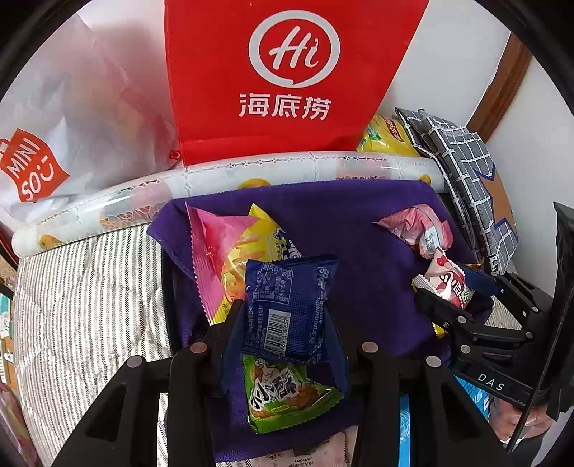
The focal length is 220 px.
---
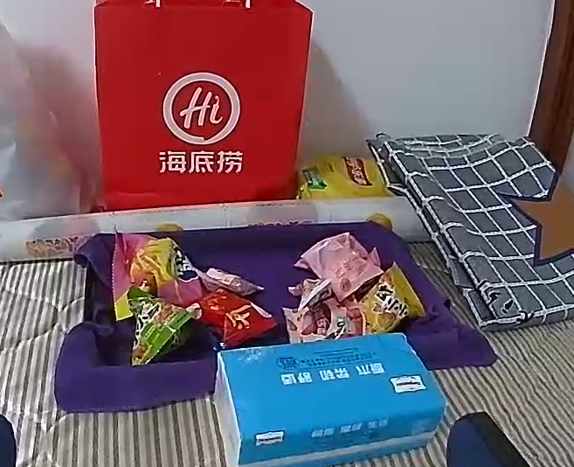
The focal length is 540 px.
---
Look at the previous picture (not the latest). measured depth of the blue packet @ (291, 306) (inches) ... 4.3
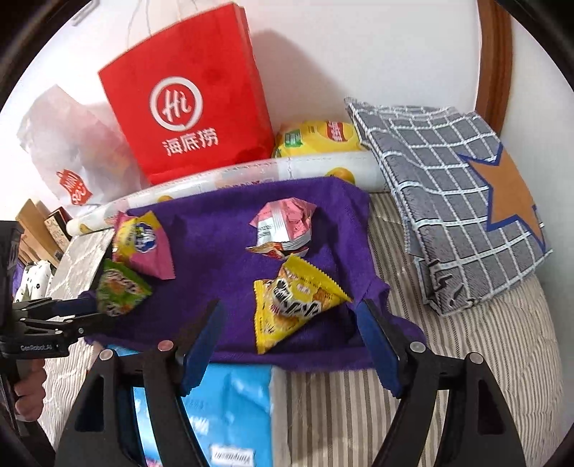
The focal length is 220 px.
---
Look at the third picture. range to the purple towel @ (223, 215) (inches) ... 11.0
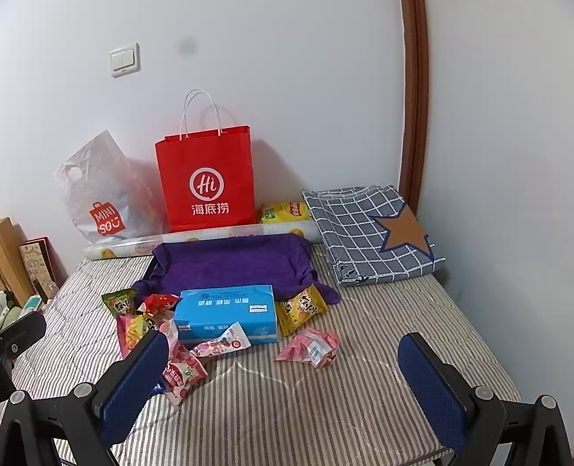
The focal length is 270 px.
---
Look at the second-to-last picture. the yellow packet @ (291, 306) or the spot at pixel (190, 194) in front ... yellow packet @ (291, 306)
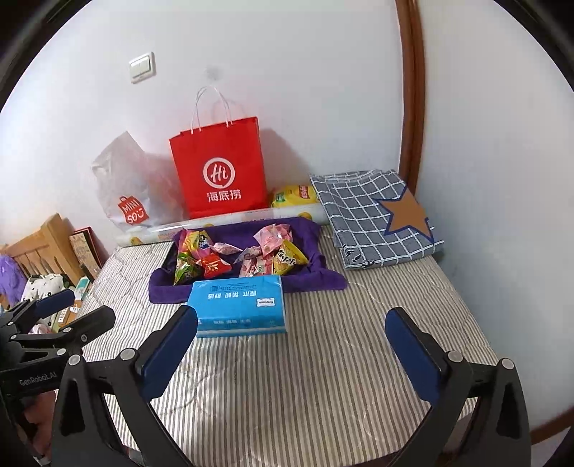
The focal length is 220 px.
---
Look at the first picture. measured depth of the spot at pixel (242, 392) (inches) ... 5.4
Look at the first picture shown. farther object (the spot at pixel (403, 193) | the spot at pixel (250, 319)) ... spot at pixel (403, 193)
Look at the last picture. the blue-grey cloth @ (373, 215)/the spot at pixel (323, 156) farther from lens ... spot at pixel (323, 156)
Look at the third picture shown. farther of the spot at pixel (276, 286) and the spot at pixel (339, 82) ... spot at pixel (339, 82)
